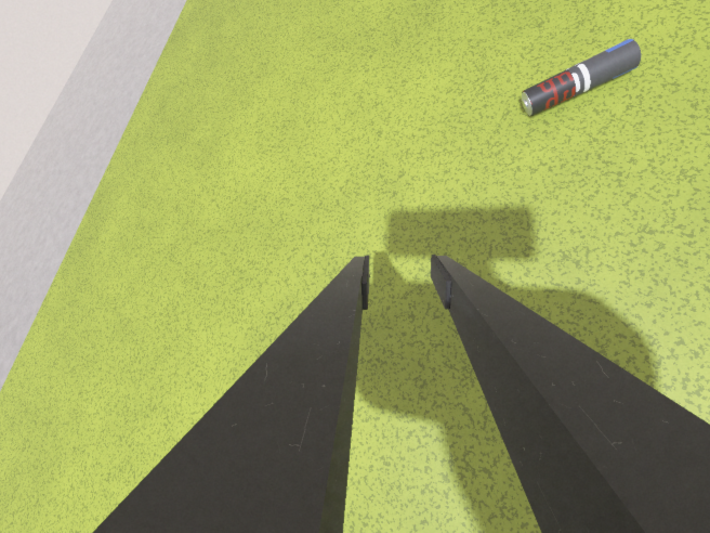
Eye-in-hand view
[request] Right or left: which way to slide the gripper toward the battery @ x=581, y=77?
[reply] right
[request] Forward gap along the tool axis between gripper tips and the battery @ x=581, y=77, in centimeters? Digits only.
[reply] 3.2
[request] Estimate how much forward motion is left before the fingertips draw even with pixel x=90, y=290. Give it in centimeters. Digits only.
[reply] 13.9
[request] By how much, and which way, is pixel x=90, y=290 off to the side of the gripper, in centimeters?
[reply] left: 29.1
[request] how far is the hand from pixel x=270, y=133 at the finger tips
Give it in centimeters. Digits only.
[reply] 18.6
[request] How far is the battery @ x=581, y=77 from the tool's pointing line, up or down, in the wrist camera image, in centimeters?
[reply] up: 8.6
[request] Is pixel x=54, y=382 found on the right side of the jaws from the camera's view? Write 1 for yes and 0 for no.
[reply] 0
